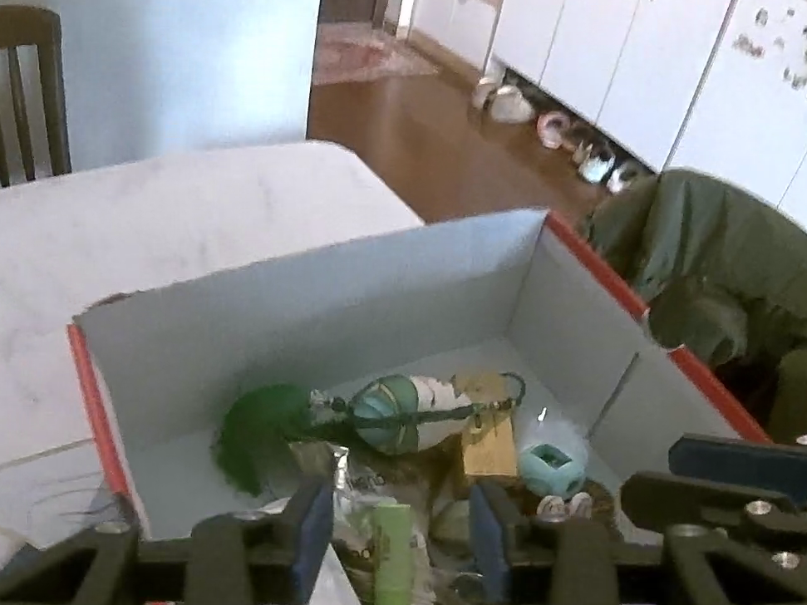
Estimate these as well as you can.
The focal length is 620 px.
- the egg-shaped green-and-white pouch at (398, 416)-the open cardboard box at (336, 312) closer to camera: egg-shaped green-and-white pouch
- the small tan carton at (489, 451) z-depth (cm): 33.3
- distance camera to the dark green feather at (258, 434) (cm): 31.5
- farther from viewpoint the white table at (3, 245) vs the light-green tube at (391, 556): white table
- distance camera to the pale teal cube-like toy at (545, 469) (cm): 30.9
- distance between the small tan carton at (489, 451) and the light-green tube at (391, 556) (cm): 8.9
